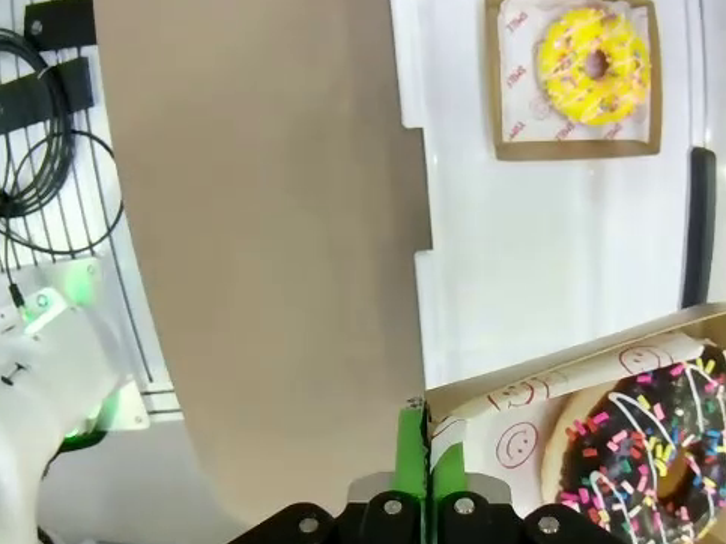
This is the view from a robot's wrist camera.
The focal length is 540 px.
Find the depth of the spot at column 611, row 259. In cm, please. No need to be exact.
45 cm
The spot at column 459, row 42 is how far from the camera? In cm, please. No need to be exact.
39 cm
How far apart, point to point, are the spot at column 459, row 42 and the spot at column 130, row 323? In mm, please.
496 mm
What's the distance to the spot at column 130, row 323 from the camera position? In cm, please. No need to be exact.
63 cm
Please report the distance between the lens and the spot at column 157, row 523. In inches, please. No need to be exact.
69 in
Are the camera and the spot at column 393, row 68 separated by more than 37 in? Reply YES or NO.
NO
